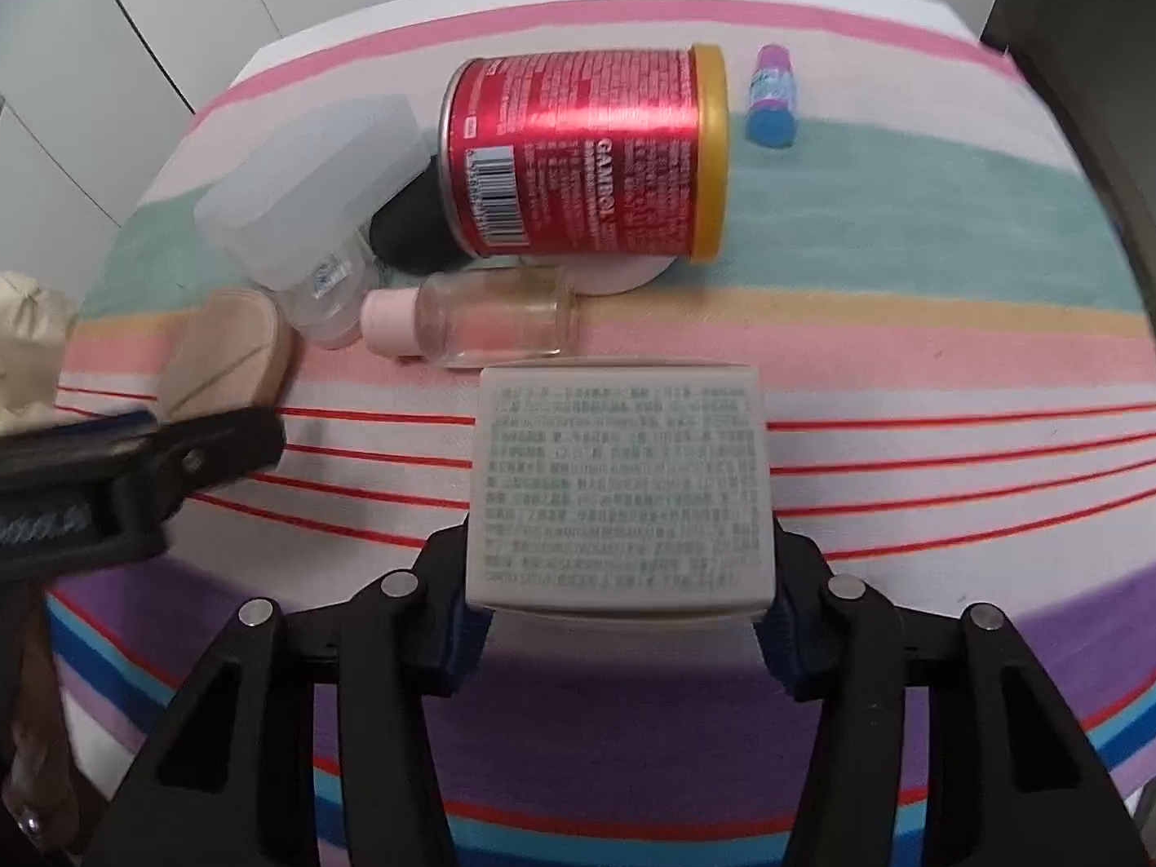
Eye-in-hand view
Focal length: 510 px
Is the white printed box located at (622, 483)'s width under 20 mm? No.
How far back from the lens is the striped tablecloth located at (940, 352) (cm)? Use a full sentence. Looking through the camera, the striped tablecloth located at (940, 352) is about 13.8 cm away.
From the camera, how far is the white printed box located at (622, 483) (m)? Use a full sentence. Looking through the camera, the white printed box located at (622, 483) is about 0.080 m away.
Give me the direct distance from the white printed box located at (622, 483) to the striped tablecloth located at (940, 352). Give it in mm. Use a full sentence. The actual distance between the white printed box located at (622, 483) and the striped tablecloth located at (940, 352) is close to 120 mm.
